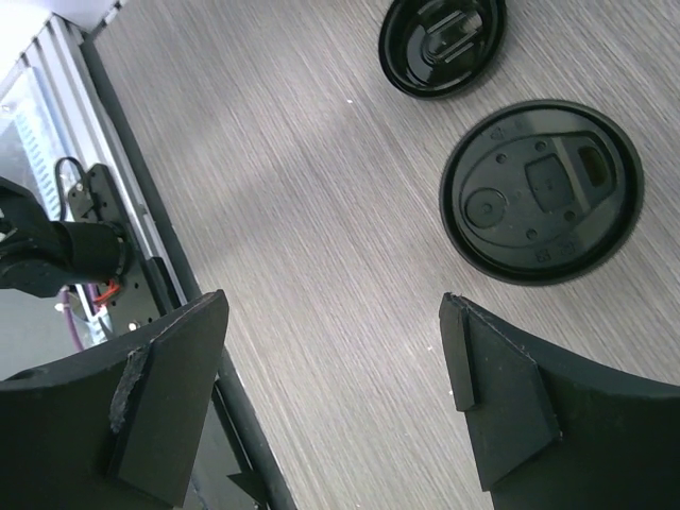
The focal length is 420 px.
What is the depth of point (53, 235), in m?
0.355
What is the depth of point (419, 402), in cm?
31.1
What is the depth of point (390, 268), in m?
0.321
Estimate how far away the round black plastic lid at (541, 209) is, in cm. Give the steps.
Real size ≈ 8.3 cm
Opposite edges: (541, 101), (541, 284)
Size in pixels = 284 − 101 = 183 px
Depth = focal length × real size ÷ size in pixels = 420 × 8.3 ÷ 183 = 19.0 cm
